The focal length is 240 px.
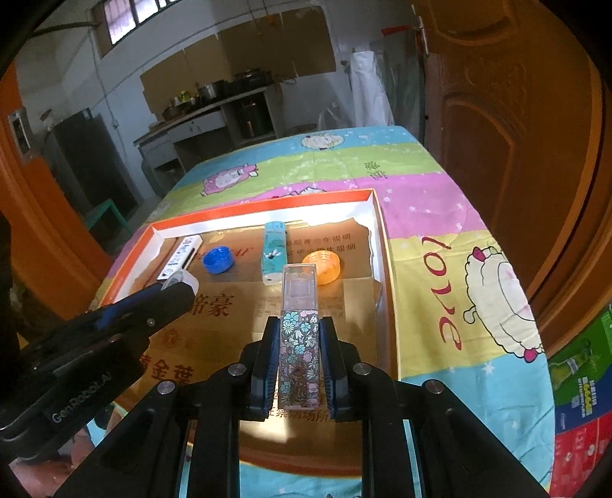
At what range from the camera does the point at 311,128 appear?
1.684 meters

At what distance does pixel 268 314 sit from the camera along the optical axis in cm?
18.0

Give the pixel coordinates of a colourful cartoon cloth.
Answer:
[439,238]

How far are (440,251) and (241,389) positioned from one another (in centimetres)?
19.8

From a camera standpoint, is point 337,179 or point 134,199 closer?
point 337,179

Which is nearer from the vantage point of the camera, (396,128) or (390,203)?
(390,203)

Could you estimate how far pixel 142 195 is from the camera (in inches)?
92.44

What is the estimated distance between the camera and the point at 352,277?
0.609 ft

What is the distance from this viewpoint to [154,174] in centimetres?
173.2

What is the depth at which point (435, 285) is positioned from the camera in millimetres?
170

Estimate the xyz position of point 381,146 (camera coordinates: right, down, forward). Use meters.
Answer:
(0.144, -0.209, 0.373)

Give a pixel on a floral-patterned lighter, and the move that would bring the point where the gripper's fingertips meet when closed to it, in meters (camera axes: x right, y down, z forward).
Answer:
(299,337), offset (-0.002, 0.000, -0.017)

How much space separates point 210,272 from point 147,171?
2.346 m

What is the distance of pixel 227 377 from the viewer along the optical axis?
0.073m

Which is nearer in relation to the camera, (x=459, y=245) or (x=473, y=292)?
(x=473, y=292)

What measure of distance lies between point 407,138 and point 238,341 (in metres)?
0.451

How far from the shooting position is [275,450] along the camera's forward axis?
11.3 centimetres

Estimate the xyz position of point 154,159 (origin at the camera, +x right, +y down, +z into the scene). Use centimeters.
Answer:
(-124.8, -87.2, 158.6)

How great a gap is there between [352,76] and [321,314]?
1.426m
